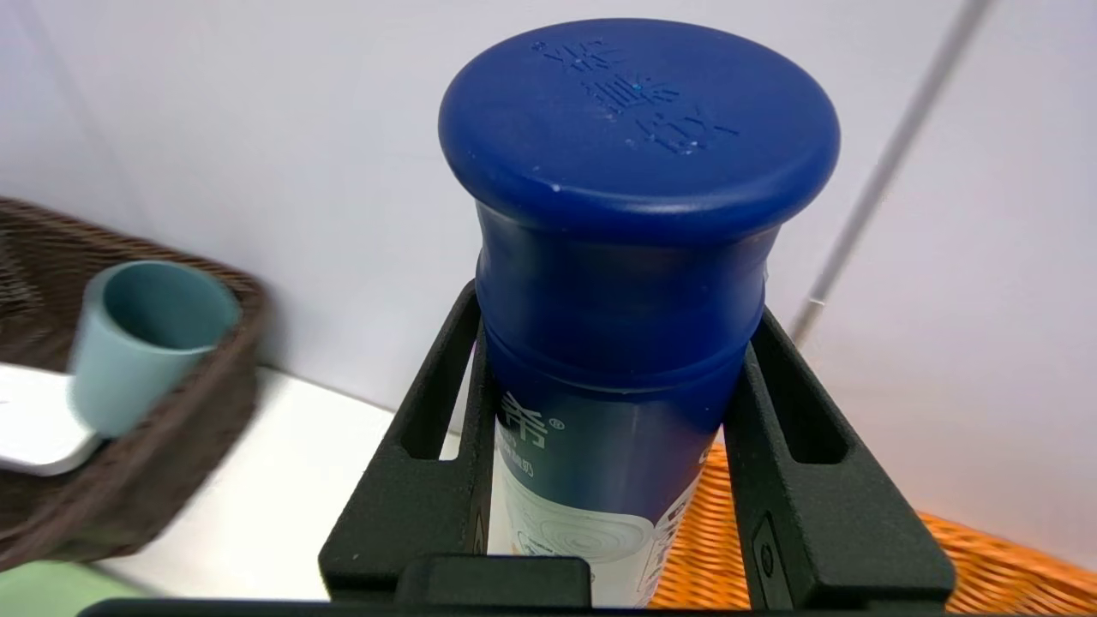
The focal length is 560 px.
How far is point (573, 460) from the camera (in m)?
0.12
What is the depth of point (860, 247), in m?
0.23
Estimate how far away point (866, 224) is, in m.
0.23
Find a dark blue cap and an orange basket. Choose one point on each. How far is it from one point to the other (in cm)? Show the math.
Dark blue cap: pixel (638, 131), depth ≈ 8.5 cm
Orange basket: pixel (1011, 579), depth ≈ 28.6 cm
Difference in the image plane ≈ 28.0 cm
Depth difference = 28.6 - 8.5 = 20.1 cm
Straight-line distance = sqrt(difference in the image plane^2 + depth difference^2) = sqrt(28.0^2 + 20.1^2) = 34.5 cm
